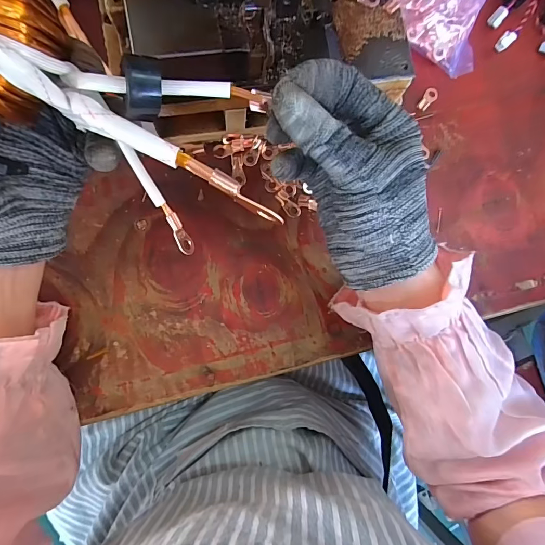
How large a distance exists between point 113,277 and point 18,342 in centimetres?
9.1

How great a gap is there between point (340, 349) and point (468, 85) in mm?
271

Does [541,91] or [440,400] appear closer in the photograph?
[440,400]

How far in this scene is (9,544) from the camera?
0.682 ft

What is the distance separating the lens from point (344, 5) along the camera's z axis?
0.261m

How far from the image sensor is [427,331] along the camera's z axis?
0.214m

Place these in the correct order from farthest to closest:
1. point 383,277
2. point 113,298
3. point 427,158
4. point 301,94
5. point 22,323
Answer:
1. point 427,158
2. point 113,298
3. point 22,323
4. point 383,277
5. point 301,94

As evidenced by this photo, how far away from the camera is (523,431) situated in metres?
0.238

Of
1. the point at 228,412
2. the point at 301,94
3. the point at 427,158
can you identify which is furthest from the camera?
the point at 228,412

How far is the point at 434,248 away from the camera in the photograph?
197 millimetres

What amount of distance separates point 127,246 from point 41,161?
0.095 metres

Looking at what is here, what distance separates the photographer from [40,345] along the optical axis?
21.8 centimetres

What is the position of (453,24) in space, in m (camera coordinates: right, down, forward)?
(0.153, -0.210, 0.309)

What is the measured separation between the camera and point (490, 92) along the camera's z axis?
341 millimetres

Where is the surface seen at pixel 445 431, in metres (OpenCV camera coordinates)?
(0.111, 0.102, 0.233)

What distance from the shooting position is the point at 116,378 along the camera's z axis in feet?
0.911

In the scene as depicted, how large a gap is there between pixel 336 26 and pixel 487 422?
0.282m

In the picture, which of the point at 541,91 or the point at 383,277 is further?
the point at 541,91

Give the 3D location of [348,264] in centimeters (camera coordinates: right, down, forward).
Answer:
(4.5, -0.4, 21.5)

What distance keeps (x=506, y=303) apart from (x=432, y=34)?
243 millimetres

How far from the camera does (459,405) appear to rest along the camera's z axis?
8.68 inches

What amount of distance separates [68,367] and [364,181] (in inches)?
9.79

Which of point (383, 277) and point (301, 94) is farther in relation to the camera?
point (383, 277)
